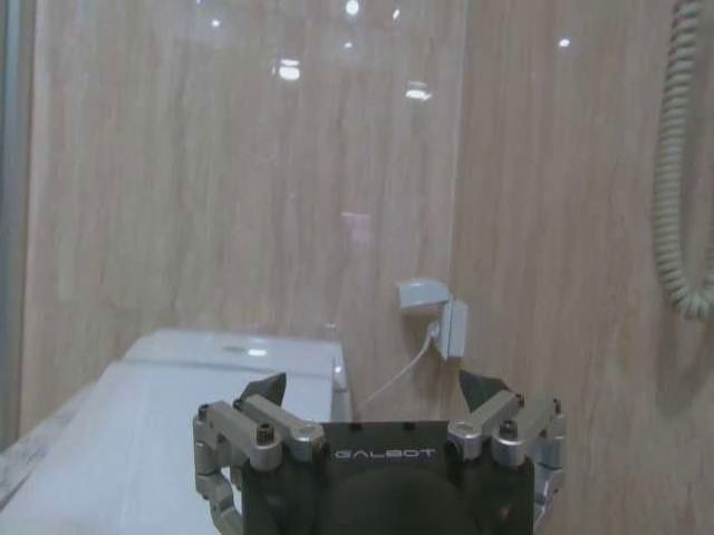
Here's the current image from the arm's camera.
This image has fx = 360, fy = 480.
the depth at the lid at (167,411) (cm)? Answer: Estimated at 54.1 cm.
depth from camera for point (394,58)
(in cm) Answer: I'd say 93.0 cm.
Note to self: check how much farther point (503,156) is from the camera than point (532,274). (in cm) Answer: Point (503,156) is 12.2 cm farther back.
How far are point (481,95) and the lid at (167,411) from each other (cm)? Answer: roughly 77.0 cm
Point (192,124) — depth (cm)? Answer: Roughly 90.8 cm from the viewpoint.
